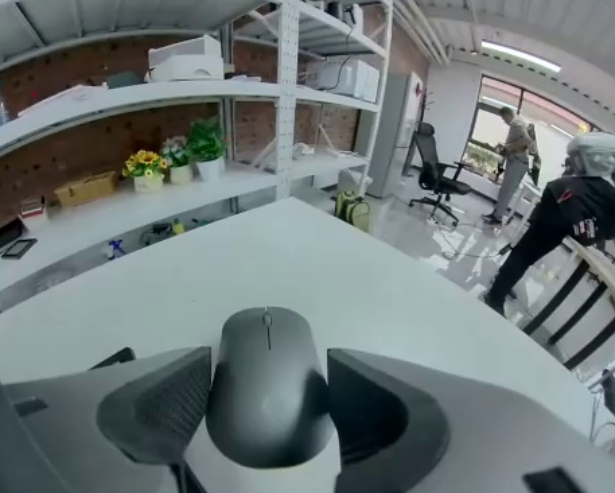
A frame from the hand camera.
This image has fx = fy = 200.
Which is nearer in depth, pixel <454, 182> or pixel <228, 134>?
Pixel <228, 134>.
Which is nearer to us in this shot, pixel <269, 159> or pixel <388, 139>?
Pixel <269, 159>.
Which is at a greater distance from the camera, pixel <366, 72> or pixel <244, 121>?
Pixel <244, 121>.
What is the distance between pixel <388, 139> and pixel <269, 159>, measured point to point? I need it in m.
1.72 m.
Determine whether pixel <373, 96> is located at a distance greater than 2 m from the camera. Return a boolean.
False
How far do you reckon pixel <373, 96> is from pixel <228, 134>? I need it in m.
1.06 m.
